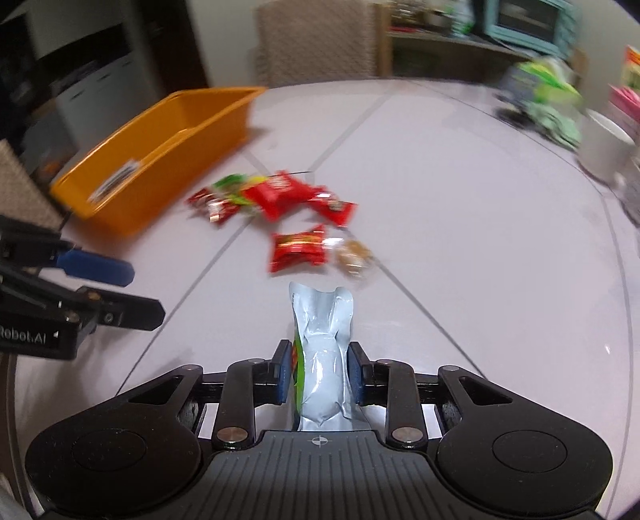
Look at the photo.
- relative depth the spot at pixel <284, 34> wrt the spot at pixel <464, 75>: -9 inches.
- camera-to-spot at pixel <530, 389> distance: 6 inches.
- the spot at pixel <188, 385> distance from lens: 3 inches.
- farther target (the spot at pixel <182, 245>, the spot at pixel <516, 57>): The spot at pixel <516, 57>.
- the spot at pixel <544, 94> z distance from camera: 14 inches.
